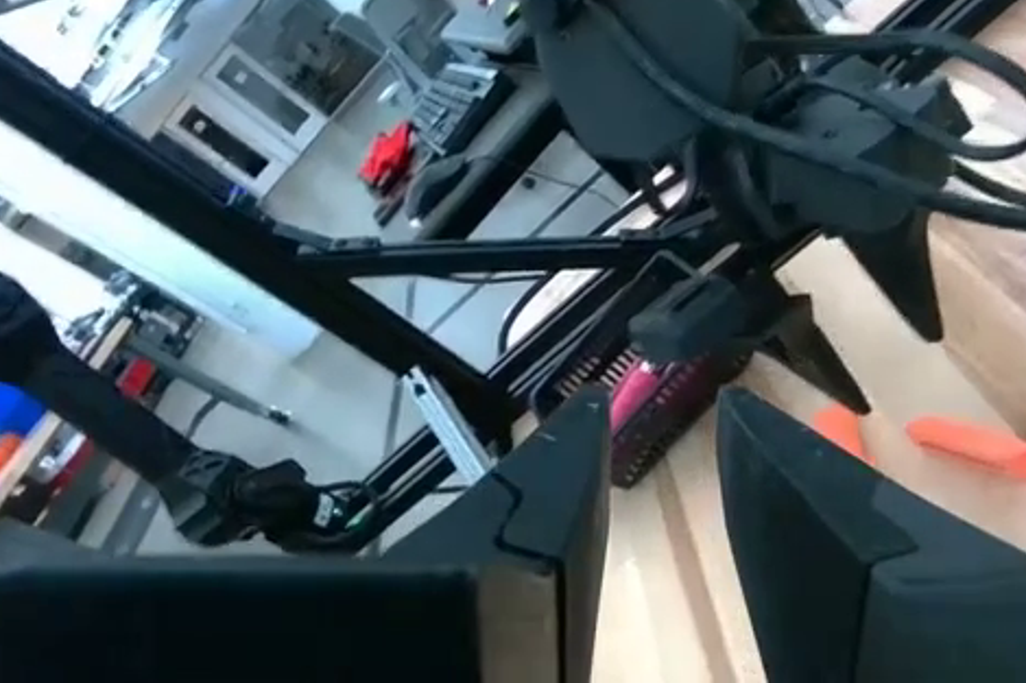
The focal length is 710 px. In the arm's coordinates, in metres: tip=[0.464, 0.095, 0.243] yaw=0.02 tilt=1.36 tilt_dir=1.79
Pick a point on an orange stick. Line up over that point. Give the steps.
Orange stick: at (996, 450)
Spot straight below the gripper: below the picture
Offset right in the picture ~ 0.009 m
Offset up in the picture ~ 0.131 m
Picture right, in the arm's axes = (cos(yaw), sin(yaw)) = (cos(0.02), sin(0.02)) = (1.000, 0.020)
Picture up, in the arm's axes = (-sin(yaw), cos(yaw)) = (-0.020, 1.000)
Move = offset right * picture right + offset up * picture up = 0.009 * (1.000, 0.020) + 0.131 * (-0.020, 1.000) = (0.006, 0.131) m
New position = tip + move = (0.464, 0.095) + (0.006, 0.131) = (0.470, 0.226) m
Distance to move = sqrt(0.006**2 + 0.131**2) = 0.131 m
Lined up already (within 0.02 m)? 0.131 >= 0.02, so no
